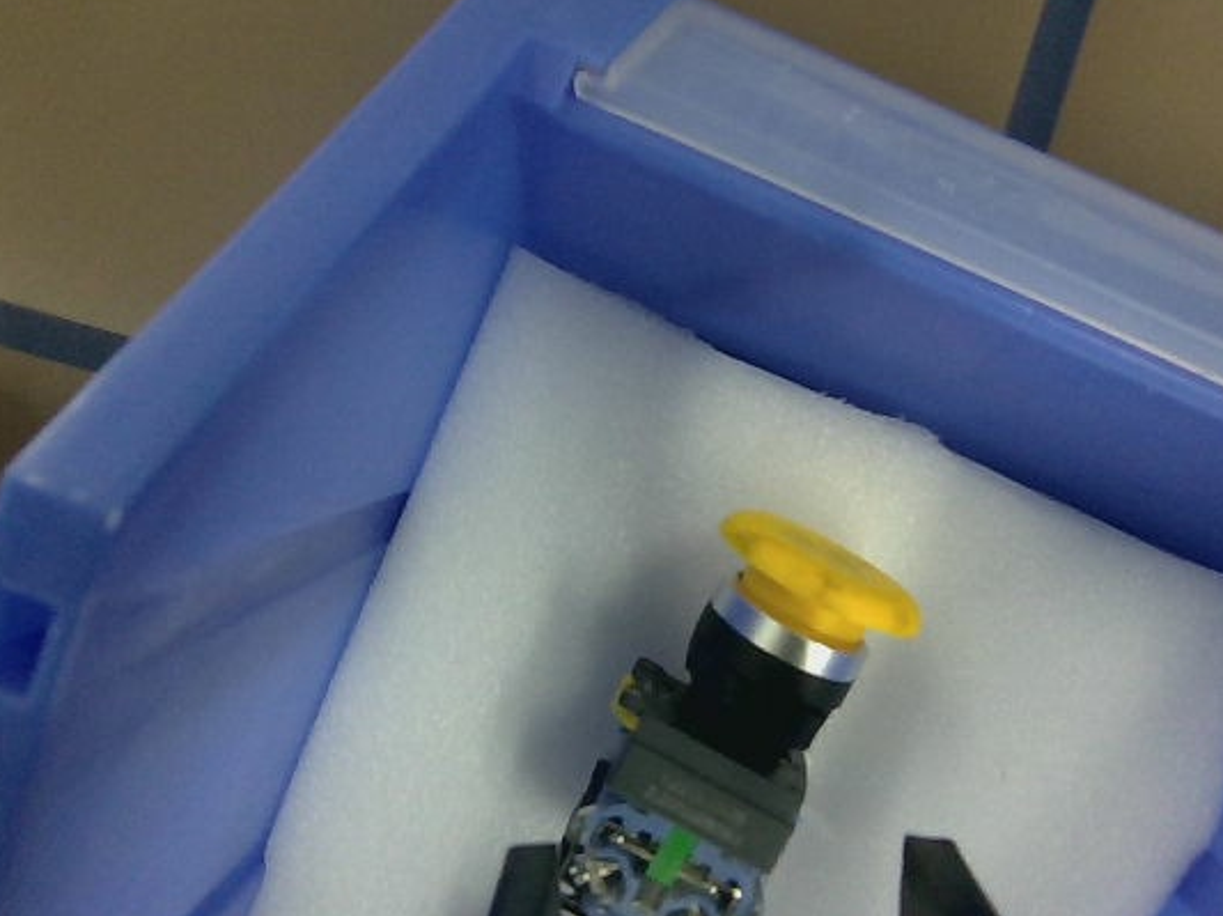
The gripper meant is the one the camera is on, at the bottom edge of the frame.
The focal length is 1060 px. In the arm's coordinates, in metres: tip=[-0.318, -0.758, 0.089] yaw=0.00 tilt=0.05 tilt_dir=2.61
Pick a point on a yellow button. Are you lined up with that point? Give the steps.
Yellow button: at (749, 754)
Where the gripper would land: (726, 831)
Gap right in the picture ≈ 0.005 m
Gap up in the picture ≈ 0.013 m
Picture right, in the arm's axes = (cos(yaw), sin(yaw)) = (cos(0.00), sin(0.00)) = (1.000, 0.000)
Picture up, in the arm's axes = (-sin(yaw), cos(yaw)) = (0.000, 1.000)
Move = gap right * picture right + gap up * picture up = 0.005 * (1.000, 0.000) + 0.013 * (0.000, 1.000) = (0.005, 0.013) m
New position = tip + move = (-0.318, -0.758) + (0.005, 0.013) = (-0.313, -0.745) m
Distance to move = sqrt(0.005^2 + 0.013^2) = 0.014 m
Lined up (within 0.02 m)? 0.014 < 0.02, so yes
